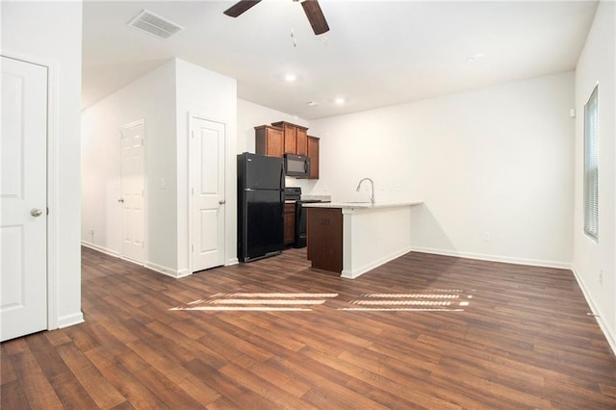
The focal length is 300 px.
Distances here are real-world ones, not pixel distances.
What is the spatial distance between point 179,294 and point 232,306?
2.33 feet

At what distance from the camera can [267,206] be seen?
4.82m

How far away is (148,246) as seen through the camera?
421cm

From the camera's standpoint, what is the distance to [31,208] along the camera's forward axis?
88.3 inches

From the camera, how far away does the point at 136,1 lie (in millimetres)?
2607

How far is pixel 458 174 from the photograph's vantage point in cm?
503

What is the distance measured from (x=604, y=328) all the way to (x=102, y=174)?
22.5 feet

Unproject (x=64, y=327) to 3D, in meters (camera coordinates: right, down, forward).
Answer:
(-1.92, 0.97, 2.34)

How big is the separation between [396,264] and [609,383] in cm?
284

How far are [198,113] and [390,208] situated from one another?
3105 millimetres

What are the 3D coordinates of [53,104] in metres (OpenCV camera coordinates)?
(-1.99, -0.79, 2.33)

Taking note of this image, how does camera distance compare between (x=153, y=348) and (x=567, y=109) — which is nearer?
(x=153, y=348)

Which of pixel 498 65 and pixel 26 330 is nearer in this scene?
pixel 26 330

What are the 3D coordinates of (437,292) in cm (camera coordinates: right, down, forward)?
(139, 94, 321)

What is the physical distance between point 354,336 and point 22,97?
3.02 m

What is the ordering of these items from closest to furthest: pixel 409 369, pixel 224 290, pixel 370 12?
1. pixel 409 369
2. pixel 370 12
3. pixel 224 290

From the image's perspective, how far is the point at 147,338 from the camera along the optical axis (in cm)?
217

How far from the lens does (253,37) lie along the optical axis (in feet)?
10.5

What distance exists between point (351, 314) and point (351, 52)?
9.57 ft

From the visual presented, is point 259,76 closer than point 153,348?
No

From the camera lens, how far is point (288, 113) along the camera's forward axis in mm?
6340

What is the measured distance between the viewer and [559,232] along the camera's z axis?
13.9 feet

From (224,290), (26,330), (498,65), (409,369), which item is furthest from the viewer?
(498,65)
